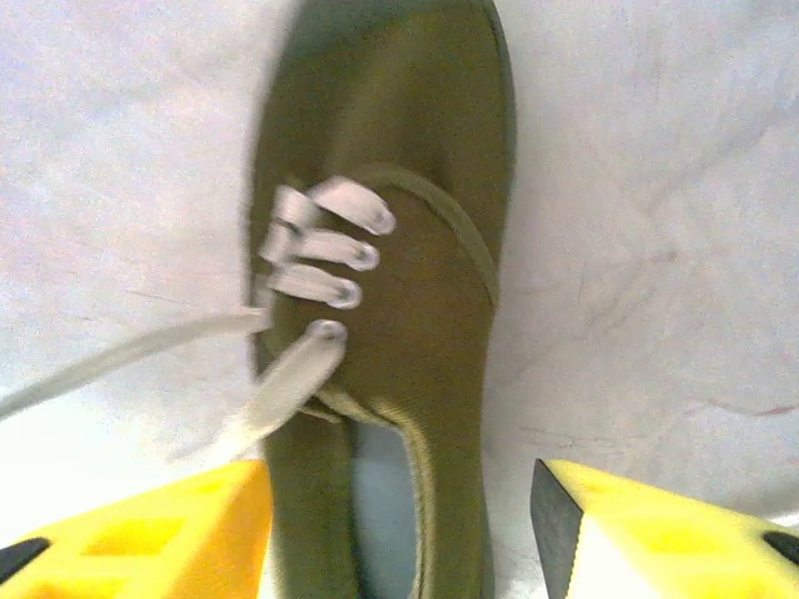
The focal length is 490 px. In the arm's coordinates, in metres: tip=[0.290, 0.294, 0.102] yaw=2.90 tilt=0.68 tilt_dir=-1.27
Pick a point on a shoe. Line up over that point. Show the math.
Shoe: at (383, 155)
Spot straight below the gripper: (461, 447)
Offset right in the picture ~ -0.019 m
Offset up in the picture ~ 0.083 m
Picture right, in the arm's axes = (cos(yaw), sin(yaw)) = (cos(2.90), sin(2.90)) = (-0.971, 0.239)
Picture up, in the arm's axes = (-sin(yaw), cos(yaw)) = (-0.239, -0.971)
Move = offset right * picture right + offset up * picture up = -0.019 * (-0.971, 0.239) + 0.083 * (-0.239, -0.971) = (-0.001, -0.085) m
Target = tip + move = (0.290, 0.294) + (-0.001, -0.085) = (0.289, 0.209) m
Length of the move = sqrt((-0.001)**2 + (-0.085)**2) = 0.085 m
Lined up before the move (within 0.02 m)? 0.085 >= 0.02, so no
